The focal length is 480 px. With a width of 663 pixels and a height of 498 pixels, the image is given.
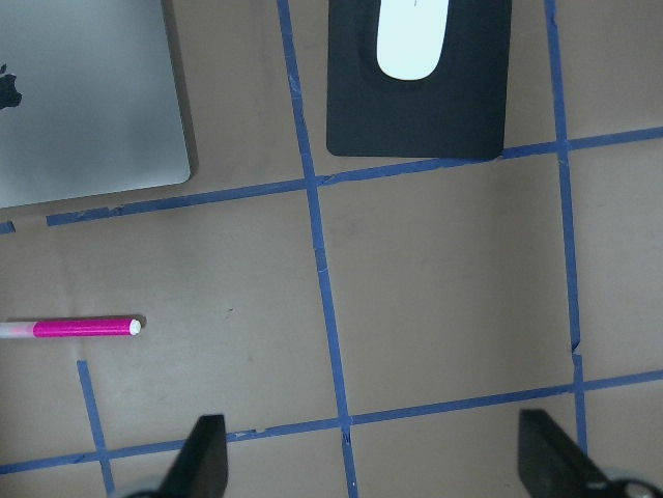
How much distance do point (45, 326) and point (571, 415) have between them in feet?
1.730

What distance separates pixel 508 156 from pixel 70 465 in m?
0.531

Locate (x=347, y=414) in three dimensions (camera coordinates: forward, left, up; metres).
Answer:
(0.483, -0.010, -0.170)

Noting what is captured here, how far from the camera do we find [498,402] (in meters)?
0.485

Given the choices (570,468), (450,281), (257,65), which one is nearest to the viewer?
(570,468)

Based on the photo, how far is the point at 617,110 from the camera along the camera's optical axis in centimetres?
44.7

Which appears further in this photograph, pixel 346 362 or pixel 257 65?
pixel 346 362

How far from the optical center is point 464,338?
0.475m

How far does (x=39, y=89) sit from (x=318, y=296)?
1.028ft

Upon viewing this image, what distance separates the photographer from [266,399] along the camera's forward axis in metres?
0.479

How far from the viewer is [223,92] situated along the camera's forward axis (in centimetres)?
43.7

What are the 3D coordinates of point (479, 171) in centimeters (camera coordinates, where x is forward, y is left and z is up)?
(45.2, -13.3, 7.0)

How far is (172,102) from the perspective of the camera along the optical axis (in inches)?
16.98

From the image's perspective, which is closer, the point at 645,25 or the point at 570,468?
the point at 570,468

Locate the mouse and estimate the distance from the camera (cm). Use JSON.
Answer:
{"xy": [412, 40], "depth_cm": 42.3}

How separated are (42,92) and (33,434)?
1.092ft

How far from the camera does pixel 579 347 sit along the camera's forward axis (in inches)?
18.84

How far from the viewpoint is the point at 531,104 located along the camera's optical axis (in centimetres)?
44.5
